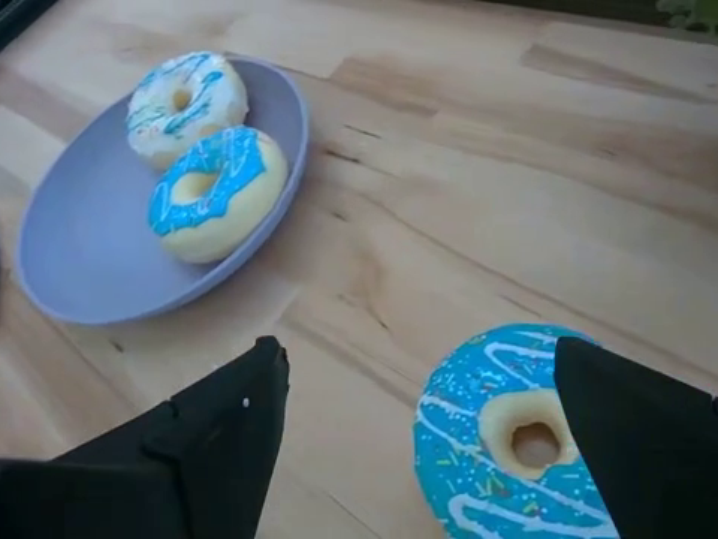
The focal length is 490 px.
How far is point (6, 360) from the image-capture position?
294mm

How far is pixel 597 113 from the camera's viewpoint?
0.243 m

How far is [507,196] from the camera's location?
23.6cm

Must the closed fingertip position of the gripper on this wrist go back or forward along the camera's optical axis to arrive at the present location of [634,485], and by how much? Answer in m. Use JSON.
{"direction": "back", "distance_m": 0.031}

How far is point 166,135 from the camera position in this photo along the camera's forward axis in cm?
29.8

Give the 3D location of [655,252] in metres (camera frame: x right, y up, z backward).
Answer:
(0.124, 0.007, -0.198)

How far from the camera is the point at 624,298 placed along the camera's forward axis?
7.59 inches

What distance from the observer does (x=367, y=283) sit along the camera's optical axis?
238 mm

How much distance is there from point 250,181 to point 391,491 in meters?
0.154

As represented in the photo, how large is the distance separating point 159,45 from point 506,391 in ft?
1.391

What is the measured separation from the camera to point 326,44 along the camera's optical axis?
350 millimetres

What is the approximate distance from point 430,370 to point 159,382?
13.9 centimetres

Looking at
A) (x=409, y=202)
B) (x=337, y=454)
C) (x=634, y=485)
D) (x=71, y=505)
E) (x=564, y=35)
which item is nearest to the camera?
(x=71, y=505)

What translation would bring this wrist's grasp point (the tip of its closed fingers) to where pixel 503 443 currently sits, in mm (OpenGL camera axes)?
(34, -39, -54)

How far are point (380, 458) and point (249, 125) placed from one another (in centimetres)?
22.7

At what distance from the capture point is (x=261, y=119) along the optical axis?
0.315m

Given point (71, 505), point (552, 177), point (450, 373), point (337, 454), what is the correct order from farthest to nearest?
point (552, 177)
point (337, 454)
point (450, 373)
point (71, 505)

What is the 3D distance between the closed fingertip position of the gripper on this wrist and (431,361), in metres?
0.102

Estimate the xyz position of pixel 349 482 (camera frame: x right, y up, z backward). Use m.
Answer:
(-0.004, -0.085, -0.192)

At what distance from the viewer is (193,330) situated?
0.258 m

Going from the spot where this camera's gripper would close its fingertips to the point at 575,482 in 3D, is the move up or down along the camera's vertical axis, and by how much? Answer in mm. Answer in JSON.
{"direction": "down", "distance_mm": 44}

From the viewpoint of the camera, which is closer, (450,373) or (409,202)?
(450,373)

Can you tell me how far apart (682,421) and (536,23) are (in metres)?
0.289

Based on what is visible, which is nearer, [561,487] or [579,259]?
[561,487]

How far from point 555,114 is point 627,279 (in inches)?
4.00

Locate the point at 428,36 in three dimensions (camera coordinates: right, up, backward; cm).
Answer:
(4.6, 15.2, -31.7)

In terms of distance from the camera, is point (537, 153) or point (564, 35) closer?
point (537, 153)
